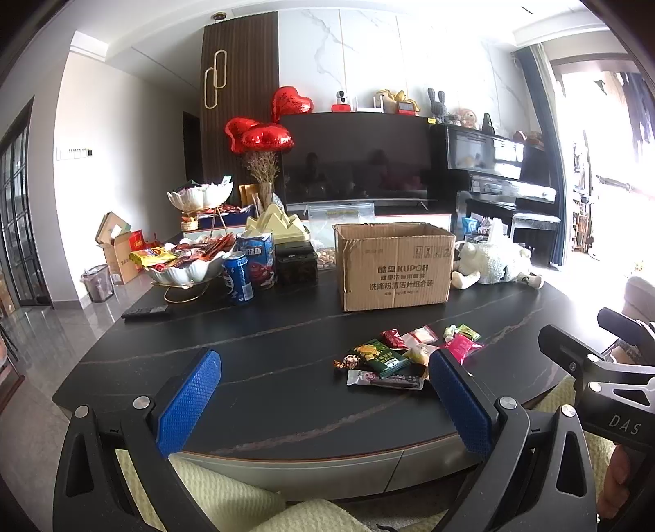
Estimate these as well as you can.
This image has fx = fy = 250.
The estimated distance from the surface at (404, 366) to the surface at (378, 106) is 196.4cm.
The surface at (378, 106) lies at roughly 159.9cm from the camera.
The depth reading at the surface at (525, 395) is 25.0cm.
